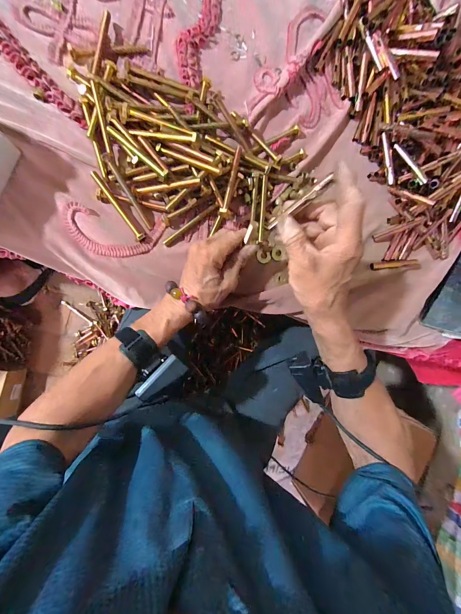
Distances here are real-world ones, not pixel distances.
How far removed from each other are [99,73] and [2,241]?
0.880 ft

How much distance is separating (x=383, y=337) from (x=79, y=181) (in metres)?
0.55

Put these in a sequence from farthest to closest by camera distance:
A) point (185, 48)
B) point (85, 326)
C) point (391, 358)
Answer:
point (391, 358) → point (85, 326) → point (185, 48)

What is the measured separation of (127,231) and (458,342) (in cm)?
60.5

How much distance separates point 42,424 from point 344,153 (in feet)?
1.92

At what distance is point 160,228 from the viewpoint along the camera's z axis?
383mm

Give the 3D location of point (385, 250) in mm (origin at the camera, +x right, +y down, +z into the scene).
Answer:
(274, -100, 453)

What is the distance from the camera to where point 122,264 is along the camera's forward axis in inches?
14.95

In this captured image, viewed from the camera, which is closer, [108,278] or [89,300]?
[108,278]

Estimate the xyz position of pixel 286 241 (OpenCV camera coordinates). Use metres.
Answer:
(0.060, -0.070, 0.277)

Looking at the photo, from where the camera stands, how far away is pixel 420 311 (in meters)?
0.46

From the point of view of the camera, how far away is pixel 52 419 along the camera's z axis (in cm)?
26.4

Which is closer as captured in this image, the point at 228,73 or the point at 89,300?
the point at 228,73

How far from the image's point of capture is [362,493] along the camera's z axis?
282 millimetres

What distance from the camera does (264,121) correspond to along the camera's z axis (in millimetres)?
410

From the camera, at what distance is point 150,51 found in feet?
1.25

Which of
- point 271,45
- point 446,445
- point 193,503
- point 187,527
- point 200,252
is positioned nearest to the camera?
point 187,527

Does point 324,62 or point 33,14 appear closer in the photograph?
point 33,14

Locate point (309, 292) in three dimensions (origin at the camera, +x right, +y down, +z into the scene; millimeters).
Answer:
(84, -16, 272)

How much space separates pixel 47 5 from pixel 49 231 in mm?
306

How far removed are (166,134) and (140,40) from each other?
168 mm

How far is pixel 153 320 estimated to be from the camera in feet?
1.11

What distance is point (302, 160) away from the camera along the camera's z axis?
1.370ft
